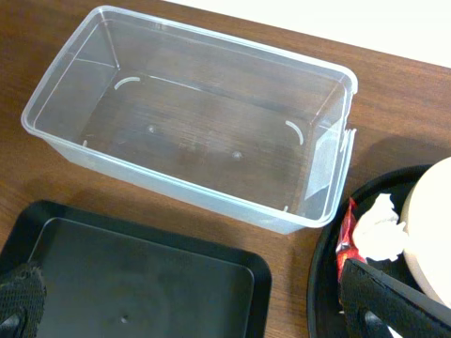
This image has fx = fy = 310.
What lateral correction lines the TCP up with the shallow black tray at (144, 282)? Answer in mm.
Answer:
left: 54
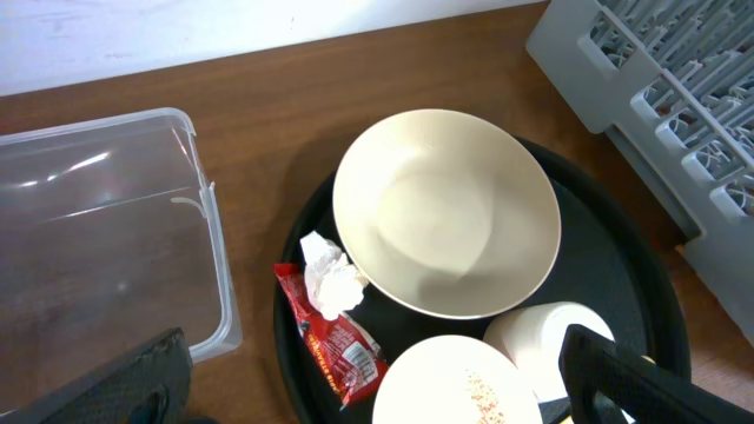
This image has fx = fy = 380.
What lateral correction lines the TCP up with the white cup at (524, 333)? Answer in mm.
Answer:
right: 107
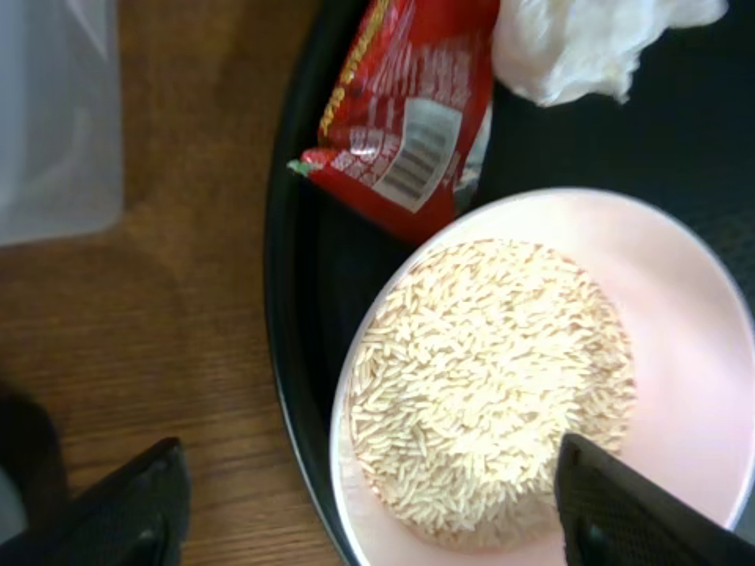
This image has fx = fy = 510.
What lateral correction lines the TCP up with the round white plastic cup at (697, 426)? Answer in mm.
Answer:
right: 97
